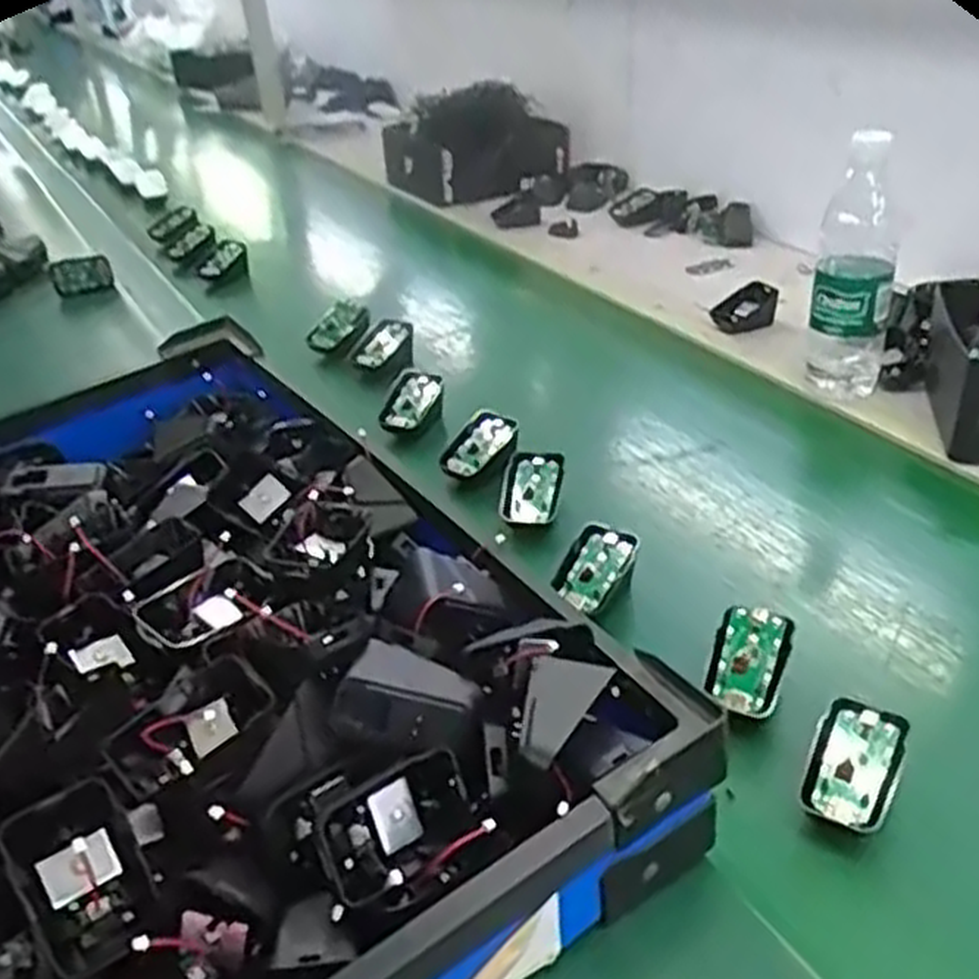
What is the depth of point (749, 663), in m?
0.551
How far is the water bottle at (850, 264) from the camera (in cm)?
83.7
